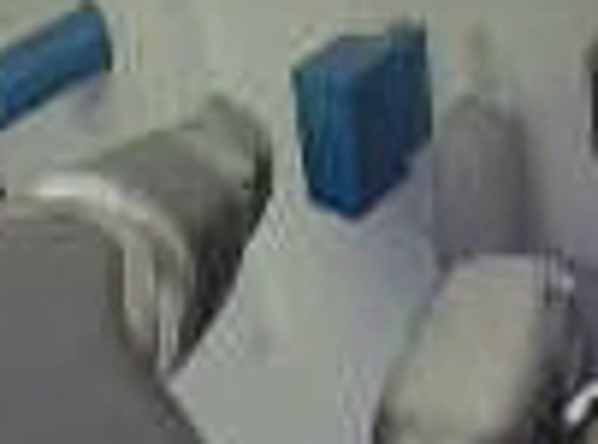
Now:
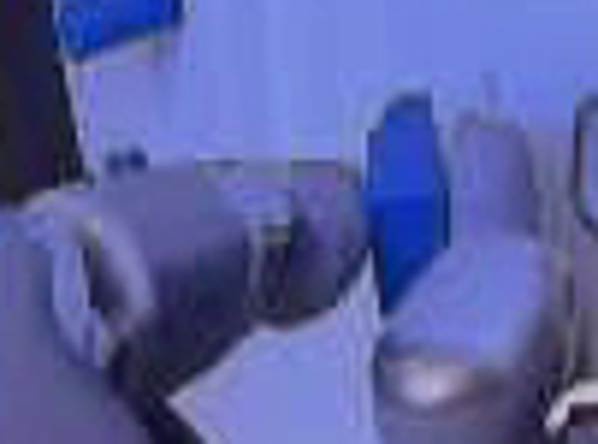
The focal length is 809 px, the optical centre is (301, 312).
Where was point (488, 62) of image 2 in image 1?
[473, 16]
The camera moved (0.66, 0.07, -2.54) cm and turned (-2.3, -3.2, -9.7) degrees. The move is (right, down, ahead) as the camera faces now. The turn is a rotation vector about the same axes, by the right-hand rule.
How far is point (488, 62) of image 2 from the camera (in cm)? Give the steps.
Match in image 1: (473, 16)
Lens distortion: too large to triangulate
Depth by eye ≈ 15.7 cm
